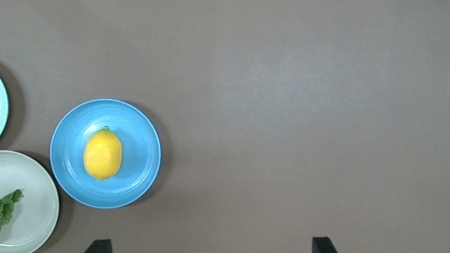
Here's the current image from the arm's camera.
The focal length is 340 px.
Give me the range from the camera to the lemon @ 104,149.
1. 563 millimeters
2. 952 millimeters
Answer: 1
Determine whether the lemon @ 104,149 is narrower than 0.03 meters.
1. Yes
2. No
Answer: 2
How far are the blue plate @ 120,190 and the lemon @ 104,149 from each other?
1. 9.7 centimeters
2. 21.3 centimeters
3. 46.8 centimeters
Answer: 1
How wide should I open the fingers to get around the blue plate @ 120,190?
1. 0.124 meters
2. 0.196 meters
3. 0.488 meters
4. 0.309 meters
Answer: 2
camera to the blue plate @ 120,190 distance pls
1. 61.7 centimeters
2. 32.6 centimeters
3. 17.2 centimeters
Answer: 1
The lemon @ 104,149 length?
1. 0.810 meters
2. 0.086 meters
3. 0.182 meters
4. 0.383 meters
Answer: 2
